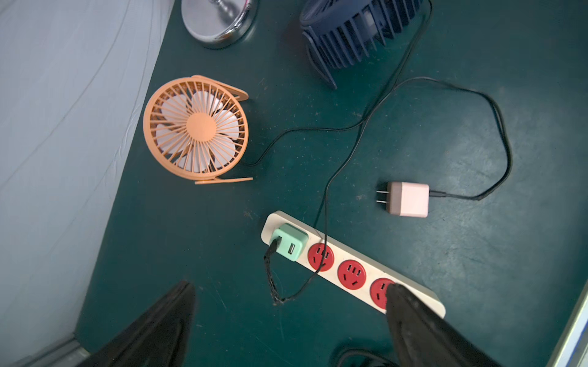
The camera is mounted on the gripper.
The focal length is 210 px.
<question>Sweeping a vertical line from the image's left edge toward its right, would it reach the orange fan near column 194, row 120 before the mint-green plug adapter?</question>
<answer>yes</answer>
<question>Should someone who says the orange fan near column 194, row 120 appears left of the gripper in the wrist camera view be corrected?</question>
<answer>no</answer>
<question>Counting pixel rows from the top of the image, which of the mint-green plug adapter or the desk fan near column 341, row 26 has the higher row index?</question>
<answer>the mint-green plug adapter</answer>
